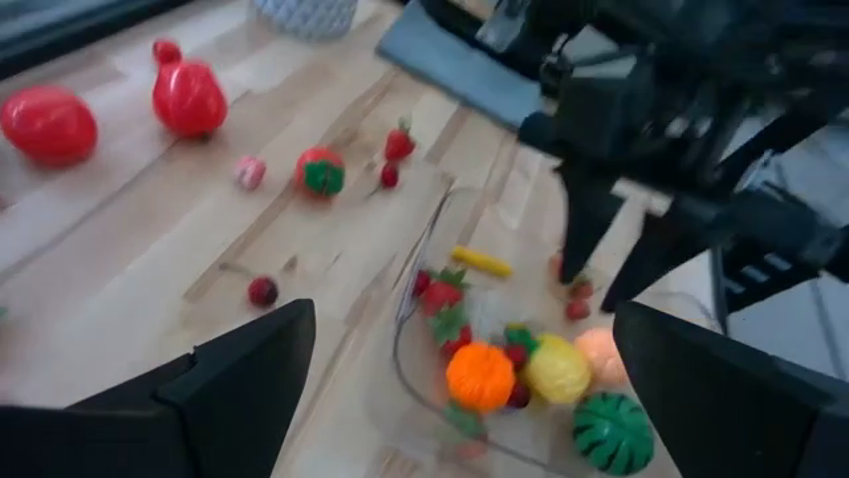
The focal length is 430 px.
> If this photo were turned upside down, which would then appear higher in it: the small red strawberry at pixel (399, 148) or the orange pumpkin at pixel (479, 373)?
The orange pumpkin.
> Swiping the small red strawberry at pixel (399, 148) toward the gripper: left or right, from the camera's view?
Right.
